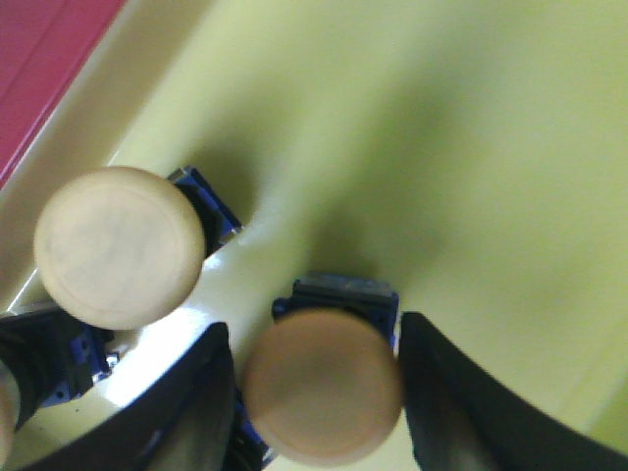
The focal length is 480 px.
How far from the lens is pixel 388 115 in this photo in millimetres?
185

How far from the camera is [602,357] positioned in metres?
0.195

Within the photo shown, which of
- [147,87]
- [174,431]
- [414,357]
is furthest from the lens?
[147,87]

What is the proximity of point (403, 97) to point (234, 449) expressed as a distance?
0.456 ft

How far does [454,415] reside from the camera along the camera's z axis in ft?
0.249

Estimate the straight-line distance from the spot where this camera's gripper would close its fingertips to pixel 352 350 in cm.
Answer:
0.7

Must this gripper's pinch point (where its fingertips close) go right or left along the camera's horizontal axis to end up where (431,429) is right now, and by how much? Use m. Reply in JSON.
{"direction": "right", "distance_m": 0.019}

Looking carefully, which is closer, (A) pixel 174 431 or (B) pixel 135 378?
(A) pixel 174 431

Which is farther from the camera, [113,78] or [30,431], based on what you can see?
[30,431]

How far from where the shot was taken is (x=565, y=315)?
0.193 m

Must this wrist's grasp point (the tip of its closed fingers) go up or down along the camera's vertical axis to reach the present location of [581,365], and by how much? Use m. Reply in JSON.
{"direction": "down", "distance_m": 0.024}

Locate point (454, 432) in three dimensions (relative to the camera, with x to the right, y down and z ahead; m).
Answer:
(0.023, 0.033, 0.076)

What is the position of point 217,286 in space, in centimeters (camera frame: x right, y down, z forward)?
(-3.6, 2.4, 18.7)

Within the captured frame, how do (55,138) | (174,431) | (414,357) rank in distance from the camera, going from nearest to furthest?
(174,431) < (414,357) < (55,138)

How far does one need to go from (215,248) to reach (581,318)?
146 millimetres

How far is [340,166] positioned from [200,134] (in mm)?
55

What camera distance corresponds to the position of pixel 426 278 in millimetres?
190

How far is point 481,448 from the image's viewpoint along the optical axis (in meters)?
0.064

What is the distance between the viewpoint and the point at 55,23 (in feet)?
0.486

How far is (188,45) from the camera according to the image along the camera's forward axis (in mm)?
180

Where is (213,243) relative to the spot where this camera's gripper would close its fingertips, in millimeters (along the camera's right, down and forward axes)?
(-35, -25, 42)

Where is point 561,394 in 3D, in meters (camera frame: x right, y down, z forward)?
(0.100, 0.068, 0.195)

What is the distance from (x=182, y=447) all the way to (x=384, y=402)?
0.181 feet

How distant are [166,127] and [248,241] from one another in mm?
53

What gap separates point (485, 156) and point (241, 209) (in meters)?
0.096

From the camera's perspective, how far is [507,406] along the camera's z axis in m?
0.074

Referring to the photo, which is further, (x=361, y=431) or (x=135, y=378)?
(x=135, y=378)
